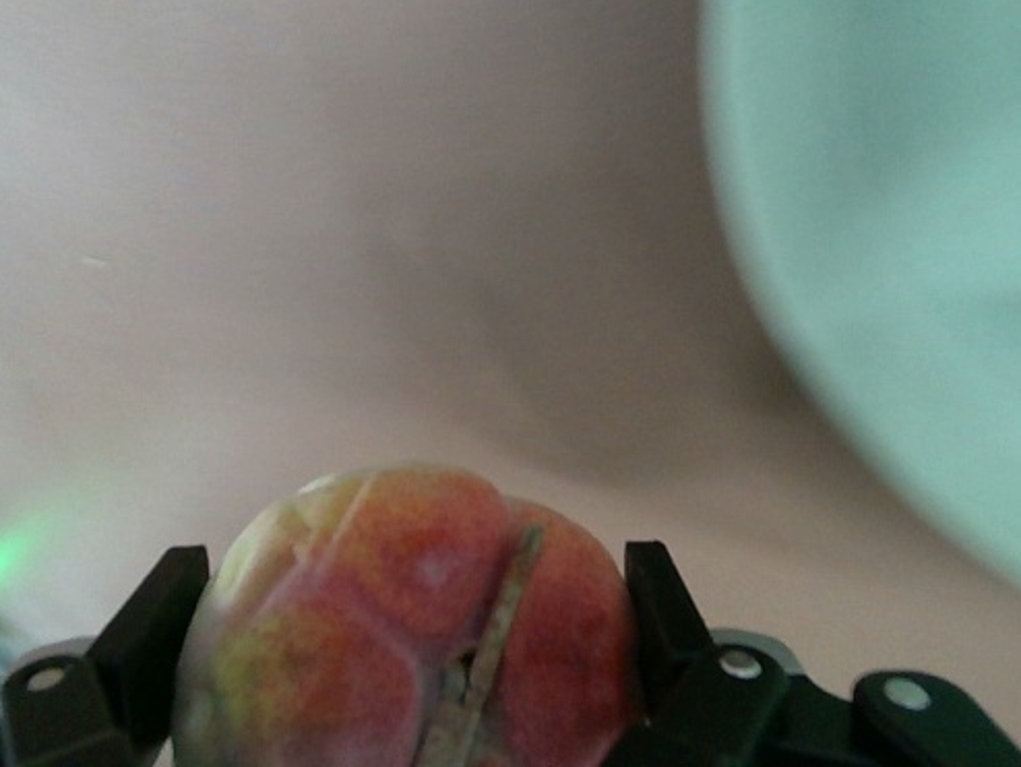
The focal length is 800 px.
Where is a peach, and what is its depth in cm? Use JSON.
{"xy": [348, 606], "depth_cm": 11.4}
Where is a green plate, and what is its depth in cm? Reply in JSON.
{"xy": [916, 1], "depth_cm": 12.4}
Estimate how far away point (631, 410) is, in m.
0.217
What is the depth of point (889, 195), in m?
0.140
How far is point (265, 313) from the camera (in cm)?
29.0
